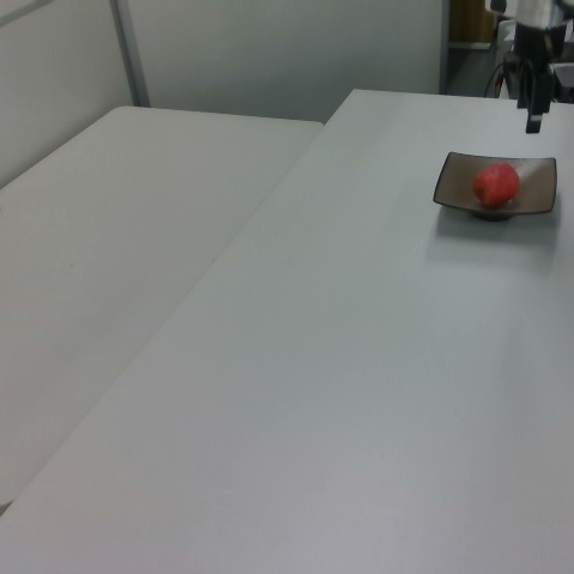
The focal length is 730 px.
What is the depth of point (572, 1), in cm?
94.5
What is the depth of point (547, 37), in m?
1.099
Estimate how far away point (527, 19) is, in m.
1.082
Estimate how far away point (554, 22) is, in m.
1.074
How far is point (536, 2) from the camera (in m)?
1.061
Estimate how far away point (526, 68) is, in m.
1.173
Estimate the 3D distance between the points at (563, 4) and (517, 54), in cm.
17.8
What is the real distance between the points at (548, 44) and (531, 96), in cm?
8.2
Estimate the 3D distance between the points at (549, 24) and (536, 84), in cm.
8.6
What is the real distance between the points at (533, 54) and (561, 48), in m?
0.045
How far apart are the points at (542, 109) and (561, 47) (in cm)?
9.6
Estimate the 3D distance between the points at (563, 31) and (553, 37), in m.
0.023
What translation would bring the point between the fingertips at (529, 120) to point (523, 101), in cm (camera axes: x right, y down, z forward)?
-0.3, -3.8, 2.5
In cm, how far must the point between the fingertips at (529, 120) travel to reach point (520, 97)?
4.9
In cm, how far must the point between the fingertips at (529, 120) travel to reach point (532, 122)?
6.2
